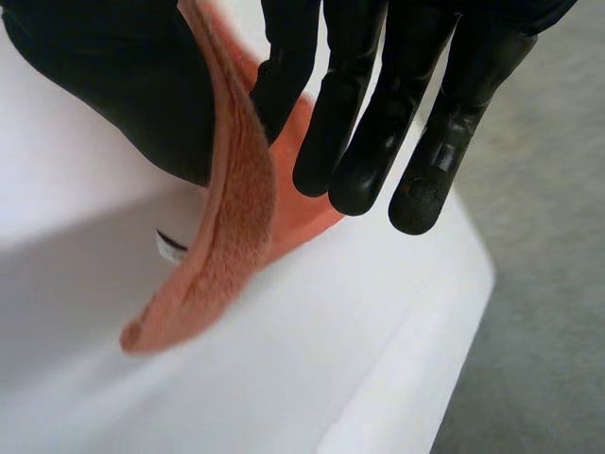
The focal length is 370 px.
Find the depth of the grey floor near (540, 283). 27.6 inches
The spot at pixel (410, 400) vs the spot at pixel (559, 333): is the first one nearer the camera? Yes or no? yes
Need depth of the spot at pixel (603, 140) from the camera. 22.5 inches
